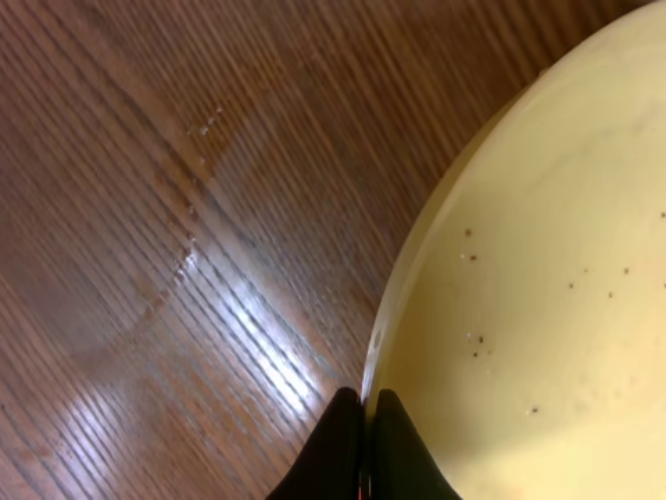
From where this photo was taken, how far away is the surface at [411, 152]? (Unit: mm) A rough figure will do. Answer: 173
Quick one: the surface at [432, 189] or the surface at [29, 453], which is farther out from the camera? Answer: surface at [29, 453]
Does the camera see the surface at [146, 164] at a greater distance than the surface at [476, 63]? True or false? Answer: True
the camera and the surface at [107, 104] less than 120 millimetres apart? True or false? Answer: False
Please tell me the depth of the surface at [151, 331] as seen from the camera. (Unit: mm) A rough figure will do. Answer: 220
